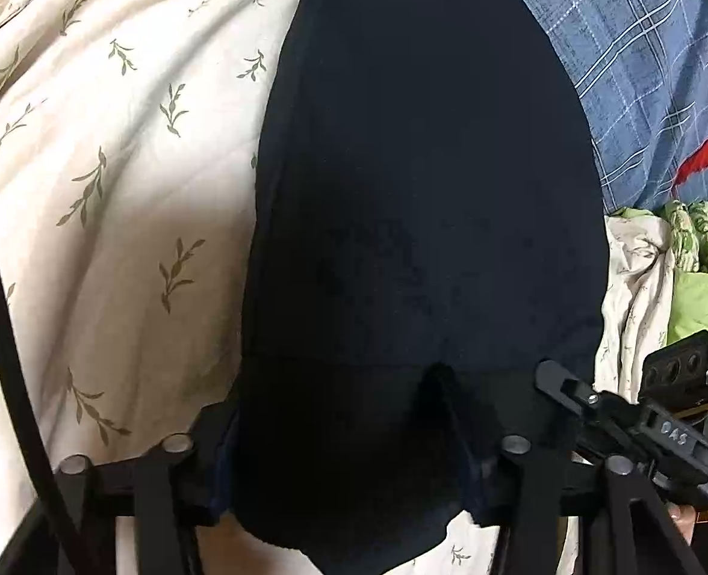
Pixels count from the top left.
Let me know the depth of the surface at column 268, row 516. Roughly is fine. Answer: Along the camera's viewing axis, the surface at column 268, row 516 is 0.10 m out.
Is the dark garment seen at column 415, row 209 farther from the camera than the surface at column 513, row 237, or is it the other way around? Answer: Given the dark garment seen at column 415, row 209 and the surface at column 513, row 237, the farther one from the lens is the surface at column 513, row 237.
which of the surface at column 307, row 126 and the surface at column 159, row 461 does the camera see from farther away Answer: Comparing the surface at column 307, row 126 with the surface at column 159, row 461, the object at greater depth is the surface at column 307, row 126.
Where along the depth axis is the cream quilt seen at column 71, row 160, counting from the camera? Roughly is fine. Answer: From the viewpoint of this photo, the cream quilt seen at column 71, row 160 is 0.10 m away.
Give the depth of the surface at column 446, row 141 relative to the camera. Roughly is fine. Answer: The surface at column 446, row 141 has a depth from the camera of 0.14 m.
Checking: how far is the surface at column 211, row 396 from my camera right now? Roughly is fine. Answer: The image puts the surface at column 211, row 396 at a depth of 0.12 m.
